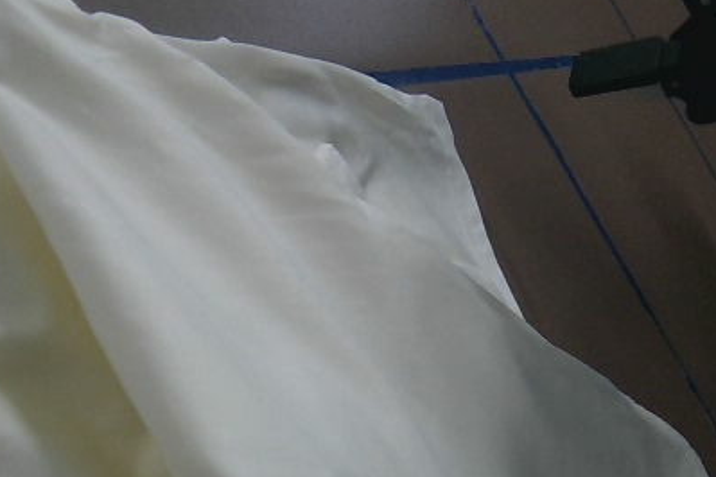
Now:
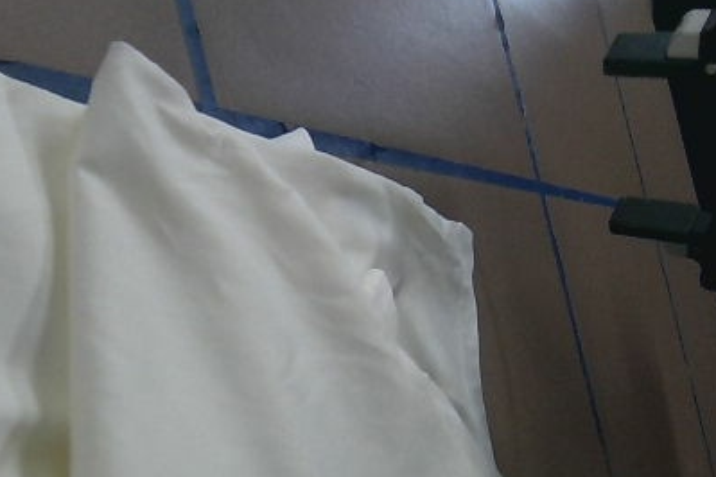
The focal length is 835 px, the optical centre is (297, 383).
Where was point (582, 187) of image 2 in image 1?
[556, 51]
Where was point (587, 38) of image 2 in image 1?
out of view
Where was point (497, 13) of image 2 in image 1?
out of view
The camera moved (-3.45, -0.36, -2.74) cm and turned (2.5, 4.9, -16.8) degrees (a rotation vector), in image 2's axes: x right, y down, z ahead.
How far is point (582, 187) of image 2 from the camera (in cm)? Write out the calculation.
Match in image 1: (556, 51)
Lens distortion: small
Corrected for the turn = (556, 51) rotated by (-2.5, -4.9, 16.8) degrees = (553, 175)
Parallax in x = 553 - 582 = -29 px
Pixels from centre = 553 - 297 = 256 px
Depth = (focal length * move right - pixels from centre * move ahead) / parallax = (835 * (-3.45) - 256 * (-2.74)) / (-29) = (-2880.75 - (-701.44)) / (-29) = -2179.31 / (-29) = 75.1 cm
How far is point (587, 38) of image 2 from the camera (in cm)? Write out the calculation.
Match in image 1: out of view, so can't triangulate
Depth: about 89.4 cm
